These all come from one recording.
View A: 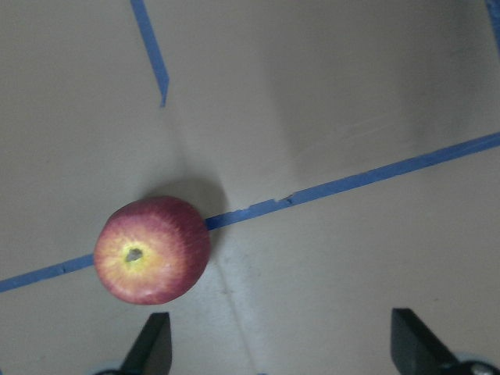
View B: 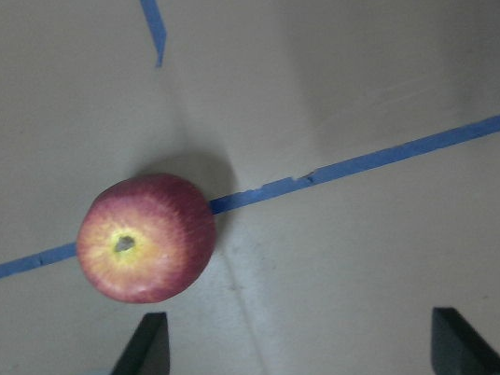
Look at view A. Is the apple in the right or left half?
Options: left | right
left
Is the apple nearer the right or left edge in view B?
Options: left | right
left
